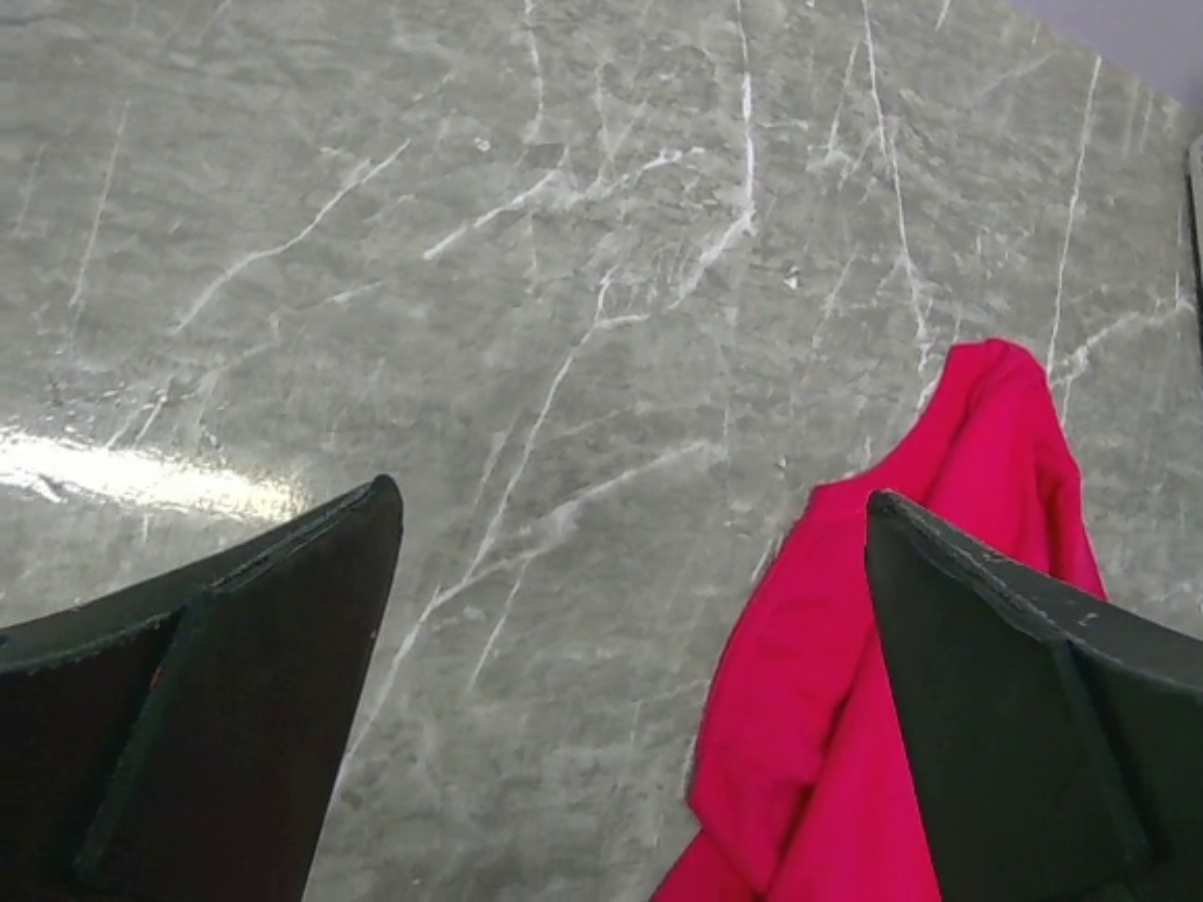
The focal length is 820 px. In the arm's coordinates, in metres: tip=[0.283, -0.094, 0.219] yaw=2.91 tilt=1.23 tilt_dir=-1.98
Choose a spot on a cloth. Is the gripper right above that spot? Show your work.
Cloth: at (805, 807)
Spot straight below the gripper: (411, 588)
Offset right in the image ~ 0.176 m
Offset up in the image ~ -0.087 m
Image right, in the arm's axes = (cos(yaw), sin(yaw)) = (cos(2.91), sin(2.91)) = (-0.973, 0.230)
Image up, in the arm's axes = (-sin(yaw), cos(yaw)) = (-0.230, -0.973)
Move = offset right * image right + offset up * image up = 0.176 * (-0.973, 0.230) + (-0.087) * (-0.230, -0.973) = (-0.151, 0.125) m
Target = tip + move = (0.283, -0.094) + (-0.151, 0.125) = (0.132, 0.031) m
Length of the move = sqrt((-0.151)**2 + 0.125**2) = 0.196 m
Lined up (within 0.02 m)? 0.196 >= 0.02, so no
